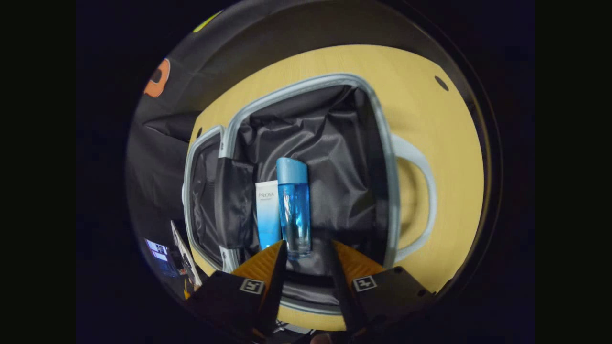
the point at (383, 87) depth (from camera) = 10 inches.
the point at (255, 259) depth (from camera) = 4 inches.
the point at (270, 290) depth (from camera) = 3 inches.
the point at (387, 109) depth (from camera) = 10 inches.
spatial distance the point at (235, 284) to the point at (386, 283) = 3 inches.
distance the point at (387, 109) to the point at (270, 290) = 14 inches.
